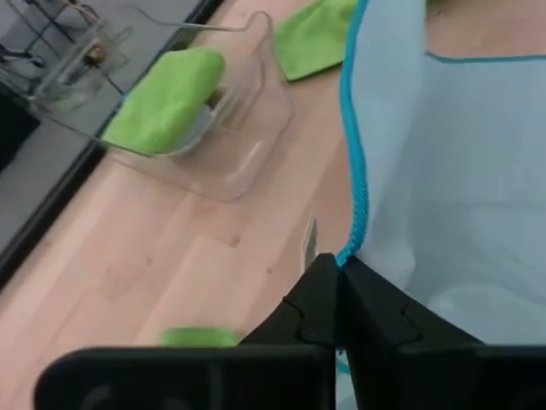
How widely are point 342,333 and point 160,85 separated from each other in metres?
0.416

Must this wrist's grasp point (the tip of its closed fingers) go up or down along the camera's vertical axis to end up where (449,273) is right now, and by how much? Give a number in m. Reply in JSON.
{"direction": "down", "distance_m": 0.032}

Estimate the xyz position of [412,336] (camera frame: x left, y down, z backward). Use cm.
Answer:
(-2.3, 2.2, -5.9)

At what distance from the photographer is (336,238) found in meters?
0.329

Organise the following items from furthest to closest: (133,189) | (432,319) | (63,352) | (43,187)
(43,187), (133,189), (63,352), (432,319)

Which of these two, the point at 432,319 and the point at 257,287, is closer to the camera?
the point at 432,319

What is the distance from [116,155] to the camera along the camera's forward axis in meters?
0.499

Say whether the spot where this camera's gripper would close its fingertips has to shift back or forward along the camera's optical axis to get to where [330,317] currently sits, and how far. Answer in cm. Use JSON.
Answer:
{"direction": "back", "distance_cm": 4.1}

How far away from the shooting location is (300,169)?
0.379m

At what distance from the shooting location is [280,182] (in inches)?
14.99

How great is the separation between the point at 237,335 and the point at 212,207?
140 mm

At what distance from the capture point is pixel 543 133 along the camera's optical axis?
0.300m

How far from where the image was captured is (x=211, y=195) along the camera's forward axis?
40.6cm

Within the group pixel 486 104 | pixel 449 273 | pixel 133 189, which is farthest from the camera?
pixel 133 189

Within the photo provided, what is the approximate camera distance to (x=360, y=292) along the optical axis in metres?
0.078

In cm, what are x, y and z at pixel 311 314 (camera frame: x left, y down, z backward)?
(-0.7, 2.0, -6.8)

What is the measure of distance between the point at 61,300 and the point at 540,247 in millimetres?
462

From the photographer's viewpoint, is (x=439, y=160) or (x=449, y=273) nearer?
(x=449, y=273)

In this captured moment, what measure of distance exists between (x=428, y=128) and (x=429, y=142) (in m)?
0.018

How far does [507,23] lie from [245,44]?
0.321 metres

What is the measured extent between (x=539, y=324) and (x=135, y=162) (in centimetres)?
44.9

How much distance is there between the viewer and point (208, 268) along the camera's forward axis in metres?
0.364

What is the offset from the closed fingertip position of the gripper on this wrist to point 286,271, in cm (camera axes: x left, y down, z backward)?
(0.7, 4.0, -22.4)

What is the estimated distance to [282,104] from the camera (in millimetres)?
432

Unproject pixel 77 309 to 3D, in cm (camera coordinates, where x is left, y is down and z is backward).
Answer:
(20.4, 11.0, -40.1)

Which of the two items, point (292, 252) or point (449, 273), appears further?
point (292, 252)

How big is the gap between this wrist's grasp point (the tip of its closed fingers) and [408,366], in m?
0.057
